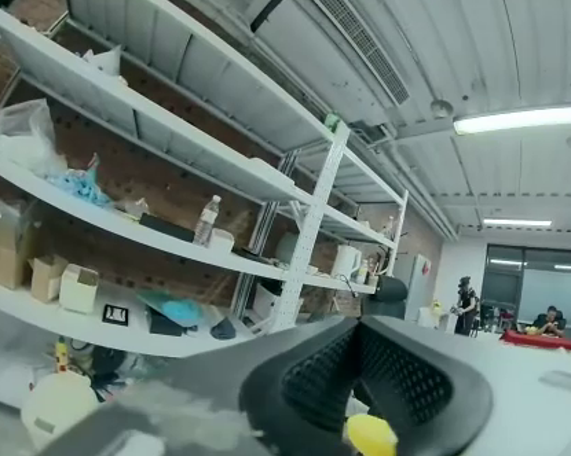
Query: Distance to point x=486, y=295 exceeds distance to point x=224, y=138 by how much (centimeters)? Return JSON.
Result: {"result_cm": 155.1}
Query: Depth ordering question: point x=218, y=146 in front of point x=526, y=191 relative to the camera? Return JSON.
Result: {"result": true}
Query: Point x=429, y=41 is how far from the camera (centimeters)? Return JSON.
Result: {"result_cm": 91.5}
